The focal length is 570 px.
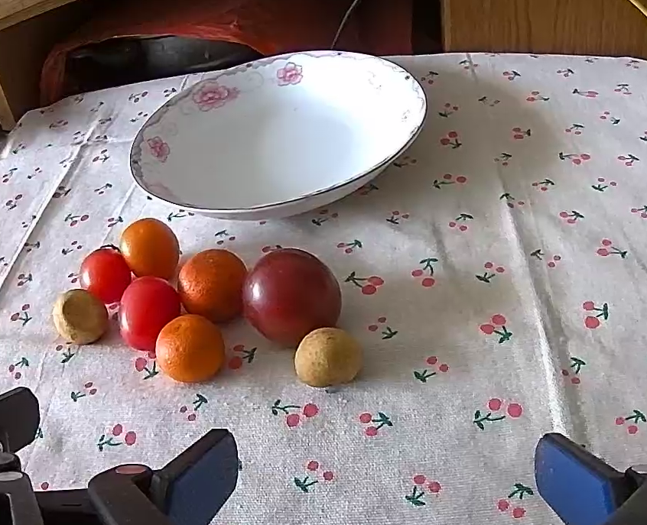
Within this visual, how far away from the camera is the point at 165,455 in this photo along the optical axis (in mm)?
219

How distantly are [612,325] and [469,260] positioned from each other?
0.250ft

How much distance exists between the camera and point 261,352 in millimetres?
251

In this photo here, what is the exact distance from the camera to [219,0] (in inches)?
18.58

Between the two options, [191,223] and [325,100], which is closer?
[191,223]

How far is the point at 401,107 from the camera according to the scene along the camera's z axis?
0.34m

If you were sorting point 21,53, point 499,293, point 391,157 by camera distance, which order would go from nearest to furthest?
point 499,293 → point 391,157 → point 21,53

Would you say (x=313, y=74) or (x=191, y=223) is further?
(x=313, y=74)

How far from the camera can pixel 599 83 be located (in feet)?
1.17

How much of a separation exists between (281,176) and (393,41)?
25.6 centimetres

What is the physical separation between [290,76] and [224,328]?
8.52 inches

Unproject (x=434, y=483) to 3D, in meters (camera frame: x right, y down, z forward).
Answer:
(0.039, 0.079, 0.190)

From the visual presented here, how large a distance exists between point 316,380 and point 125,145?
0.28 meters

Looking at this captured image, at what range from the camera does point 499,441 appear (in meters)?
0.20

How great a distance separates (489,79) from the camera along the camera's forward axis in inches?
14.93

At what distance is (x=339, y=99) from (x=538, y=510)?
0.30m

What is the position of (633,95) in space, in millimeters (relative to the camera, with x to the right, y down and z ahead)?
(211, -121, 341)

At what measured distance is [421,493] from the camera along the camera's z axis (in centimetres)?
18.8

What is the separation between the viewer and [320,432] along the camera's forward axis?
0.705 ft

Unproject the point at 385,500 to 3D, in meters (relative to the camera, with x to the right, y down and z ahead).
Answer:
(0.021, 0.085, 0.189)

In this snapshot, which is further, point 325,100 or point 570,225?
point 325,100

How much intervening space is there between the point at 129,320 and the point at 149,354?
0.80 inches

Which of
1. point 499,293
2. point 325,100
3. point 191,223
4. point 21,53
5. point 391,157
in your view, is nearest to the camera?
point 499,293
